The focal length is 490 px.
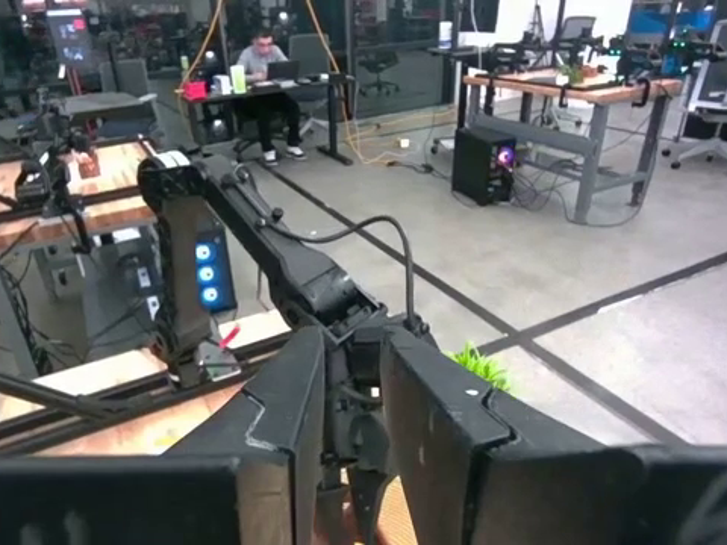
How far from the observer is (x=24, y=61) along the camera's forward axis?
3.30 meters

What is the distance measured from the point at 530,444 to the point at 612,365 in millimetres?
2377

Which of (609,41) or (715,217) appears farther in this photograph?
(715,217)

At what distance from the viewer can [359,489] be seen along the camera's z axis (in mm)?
502

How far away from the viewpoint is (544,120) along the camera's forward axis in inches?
147.36

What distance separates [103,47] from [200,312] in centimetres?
324.5

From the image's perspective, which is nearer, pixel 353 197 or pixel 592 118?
pixel 592 118

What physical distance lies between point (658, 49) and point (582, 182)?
86.7cm

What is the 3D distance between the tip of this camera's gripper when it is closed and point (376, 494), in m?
0.44

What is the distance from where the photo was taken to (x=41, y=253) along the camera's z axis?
2570mm

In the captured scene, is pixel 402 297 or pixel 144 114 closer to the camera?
pixel 402 297

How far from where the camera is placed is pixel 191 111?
13.200 feet

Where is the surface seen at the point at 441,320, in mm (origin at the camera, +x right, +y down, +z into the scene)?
(371, 232, 2464)

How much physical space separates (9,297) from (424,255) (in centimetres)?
220.2

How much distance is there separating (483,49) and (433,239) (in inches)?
64.34

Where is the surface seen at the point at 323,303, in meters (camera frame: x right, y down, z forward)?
(-0.040, 0.030, 0.475)

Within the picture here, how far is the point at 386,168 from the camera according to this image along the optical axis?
4.68 meters

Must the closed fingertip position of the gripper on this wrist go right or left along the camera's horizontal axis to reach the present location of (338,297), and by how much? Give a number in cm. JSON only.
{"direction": "left", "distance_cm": 2.5}

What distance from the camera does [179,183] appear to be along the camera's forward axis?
0.54m

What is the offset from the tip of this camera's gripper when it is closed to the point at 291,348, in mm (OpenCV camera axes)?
(-13, -3, -19)

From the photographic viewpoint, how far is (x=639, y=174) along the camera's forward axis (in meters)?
3.54

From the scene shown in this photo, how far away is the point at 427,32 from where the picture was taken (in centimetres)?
518.5

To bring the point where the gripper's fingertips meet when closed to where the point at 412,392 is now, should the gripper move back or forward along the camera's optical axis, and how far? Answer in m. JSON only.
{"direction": "back", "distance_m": 0.019}

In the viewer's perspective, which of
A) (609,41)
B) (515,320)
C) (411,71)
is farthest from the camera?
(411,71)

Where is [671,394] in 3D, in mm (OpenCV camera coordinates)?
(1185, 472, 2029)

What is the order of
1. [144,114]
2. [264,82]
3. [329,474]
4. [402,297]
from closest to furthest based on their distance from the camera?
[329,474], [402,297], [144,114], [264,82]

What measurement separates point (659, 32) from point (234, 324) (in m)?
3.57
